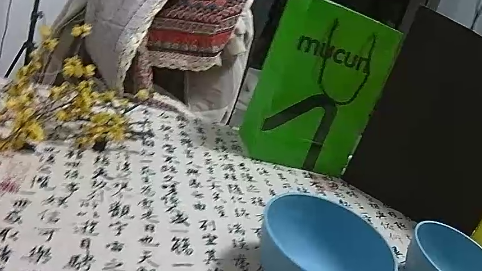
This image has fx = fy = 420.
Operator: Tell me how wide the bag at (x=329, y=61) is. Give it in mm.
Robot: About 197 mm across.
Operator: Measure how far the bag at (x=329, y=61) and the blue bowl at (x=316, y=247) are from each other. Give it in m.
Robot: Roughly 0.296 m in a straight line.
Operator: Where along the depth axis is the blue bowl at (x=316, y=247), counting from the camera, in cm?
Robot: Estimated at 48.7 cm.
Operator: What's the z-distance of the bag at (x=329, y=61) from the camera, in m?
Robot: 0.617 m.
